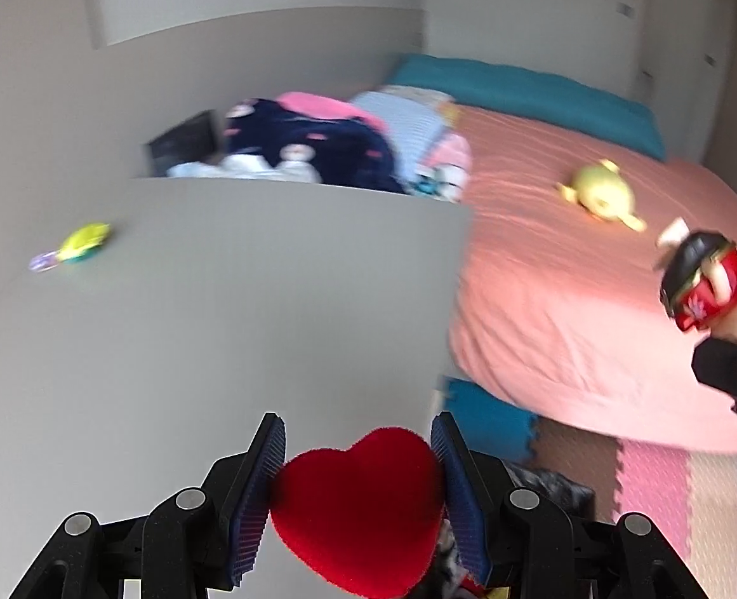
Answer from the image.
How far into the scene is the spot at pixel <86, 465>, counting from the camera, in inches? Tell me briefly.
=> The spot at pixel <86, 465> has a depth from the camera of 7 in.
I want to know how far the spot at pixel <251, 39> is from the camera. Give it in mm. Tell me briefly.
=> In camera coordinates, the spot at pixel <251, 39> has a depth of 680 mm.
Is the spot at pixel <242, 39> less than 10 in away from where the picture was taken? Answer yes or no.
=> No
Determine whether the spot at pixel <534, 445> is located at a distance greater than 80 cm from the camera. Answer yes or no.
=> Yes
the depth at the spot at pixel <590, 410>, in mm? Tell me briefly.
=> The range from the camera to the spot at pixel <590, 410> is 885 mm.
